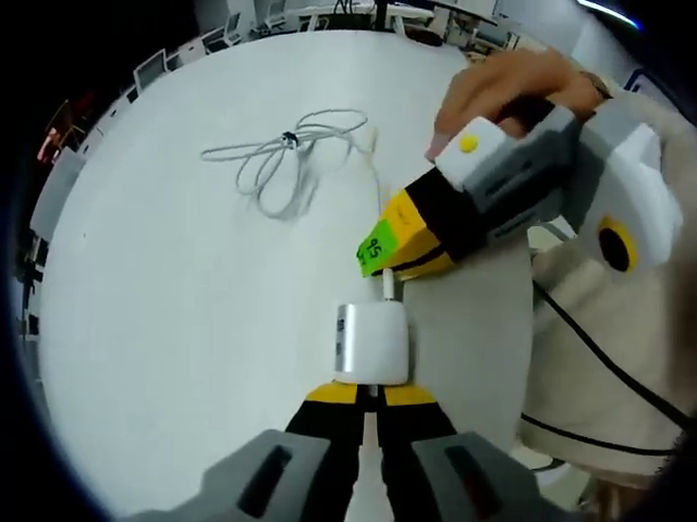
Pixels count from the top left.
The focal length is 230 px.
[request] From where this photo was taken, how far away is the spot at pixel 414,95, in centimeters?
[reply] 22.2 centimeters.
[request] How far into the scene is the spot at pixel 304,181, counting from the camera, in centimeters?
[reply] Depth: 16.9 centimeters.
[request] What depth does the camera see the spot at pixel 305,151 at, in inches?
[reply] The camera is 7.1 inches from the spot at pixel 305,151.
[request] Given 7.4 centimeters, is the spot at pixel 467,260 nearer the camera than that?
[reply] No
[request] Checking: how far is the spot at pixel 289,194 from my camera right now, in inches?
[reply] About 6.5 inches from the camera.
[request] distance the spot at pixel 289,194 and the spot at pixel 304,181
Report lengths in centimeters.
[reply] Approximately 1.7 centimeters.
